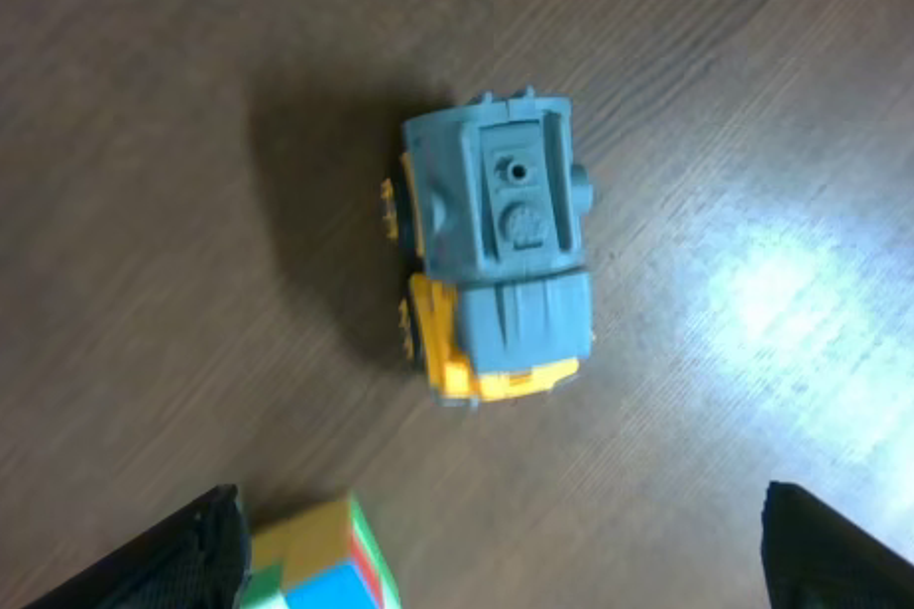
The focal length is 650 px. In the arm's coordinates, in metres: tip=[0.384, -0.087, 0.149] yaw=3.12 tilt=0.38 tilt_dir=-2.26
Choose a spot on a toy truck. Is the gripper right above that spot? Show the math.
Toy truck: at (486, 191)
Spot straight below the gripper: (390, 325)
Error right in the image ≈ 0.021 m
Error up in the image ≈ 0.049 m
Image right, in the arm's axes = (cos(yaw), sin(yaw)) = (cos(3.12), sin(3.12)) = (-1.000, 0.022)
Image up, in the arm's axes = (-sin(yaw), cos(yaw)) = (-0.022, -1.000)
Move = error right × image right + error up × image up = 0.021 × (-1.000, 0.022) + 0.049 × (-0.022, -1.000) = (-0.022, -0.049) m
Goal = tip + move = (0.384, -0.087) + (-0.022, -0.049) = (0.362, -0.136) m
Distance to move = √((-0.022)² + (-0.049)²) = 0.054 m
Lined up (within 0.02 m)? 0.054 ≥ 0.02, so no
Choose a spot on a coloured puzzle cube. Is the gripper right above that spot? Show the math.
Coloured puzzle cube: at (320, 598)
Spot straight below the gripper: (390, 325)
Error right in the image ≈ -0.027 m
Error up in the image ≈ -0.077 m
Image right, in the arm's axes = (cos(yaw), sin(yaw)) = (cos(3.12), sin(3.12)) = (-1.000, 0.022)
Image up, in the arm's axes = (-sin(yaw), cos(yaw)) = (-0.022, -1.000)
Move = error right × image right + error up × image up = -0.027 × (-1.000, 0.022) + (-0.077) × (-0.022, -1.000) = (0.029, 0.076) m
Goal = tip + move = (0.384, -0.087) + (0.029, 0.076) = (0.413, -0.011) m
Distance to move = √(0.029² + 0.076²) = 0.081 m
Lined up (within 0.02 m)? 0.081 ≥ 0.02, so no
